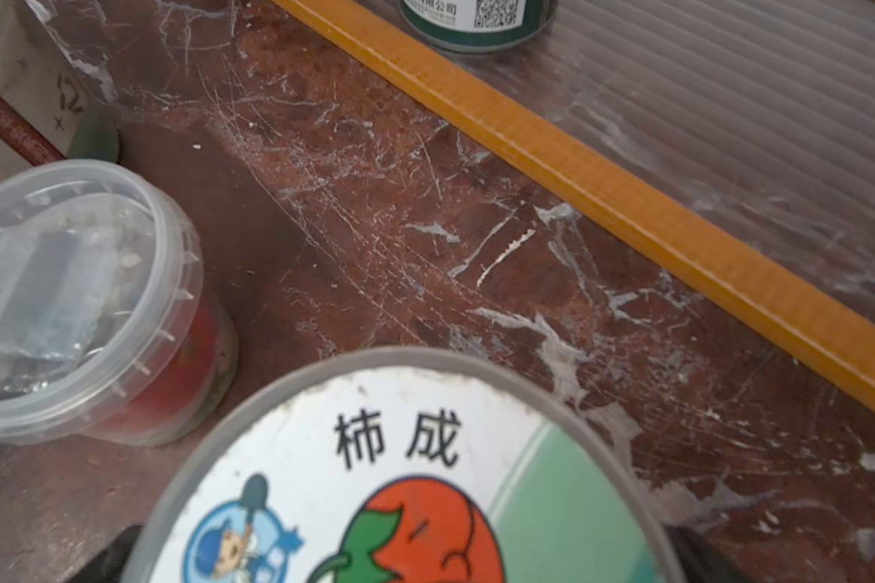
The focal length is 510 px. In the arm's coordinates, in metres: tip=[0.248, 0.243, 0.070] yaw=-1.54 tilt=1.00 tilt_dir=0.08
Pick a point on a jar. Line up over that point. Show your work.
Jar: at (559, 506)
Where the gripper would land: (408, 547)
Offset right in the picture ≈ 0.024 m
Offset up in the picture ≈ 0.003 m
Picture right, in the arm's axes = (cos(yaw), sin(yaw)) = (cos(-1.54), sin(-1.54)) = (0.031, -1.000)
Picture up, in the arm's axes = (-sin(yaw), cos(yaw)) = (1.000, 0.031)
Move = offset right · picture right + offset up · picture up = 0.024 · (0.031, -1.000) + 0.003 · (1.000, 0.031) = (0.004, -0.024) m
New position = tip + move = (0.248, 0.243) + (0.004, -0.024) = (0.252, 0.219) m
Length of the move = √(0.004² + (-0.024)²) = 0.024 m
Lined up to begin with (within 0.02 m)? 0.024 ≥ 0.02, so no
